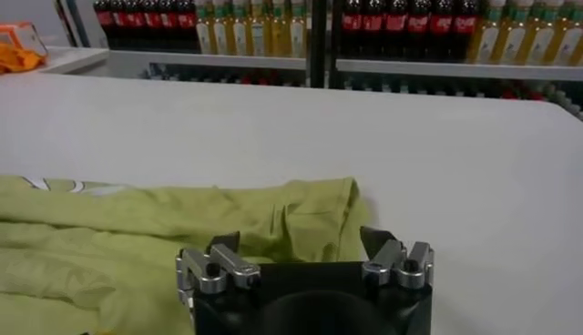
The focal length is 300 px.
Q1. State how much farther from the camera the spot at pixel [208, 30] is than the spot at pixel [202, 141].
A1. around 66.3 centimeters

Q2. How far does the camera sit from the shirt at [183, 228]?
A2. around 28.8 centimeters

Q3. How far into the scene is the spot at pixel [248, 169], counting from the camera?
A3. around 39.7 centimeters

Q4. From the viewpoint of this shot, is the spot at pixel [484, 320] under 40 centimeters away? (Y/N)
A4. Y

